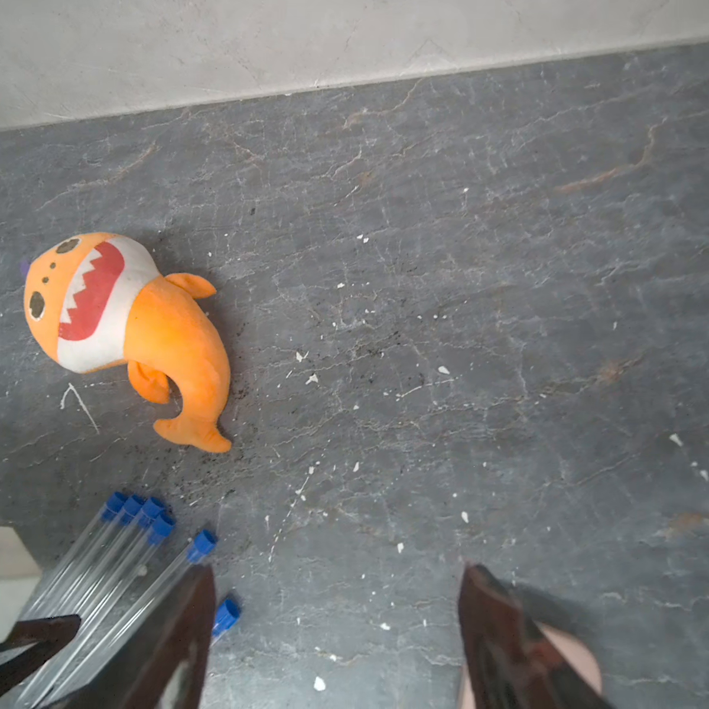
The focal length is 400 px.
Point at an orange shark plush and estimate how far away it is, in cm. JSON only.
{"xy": [109, 314], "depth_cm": 32.2}
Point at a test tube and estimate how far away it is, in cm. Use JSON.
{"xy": [195, 552], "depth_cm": 30.2}
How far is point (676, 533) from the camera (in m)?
0.253
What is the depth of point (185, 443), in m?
0.333
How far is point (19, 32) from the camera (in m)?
0.500
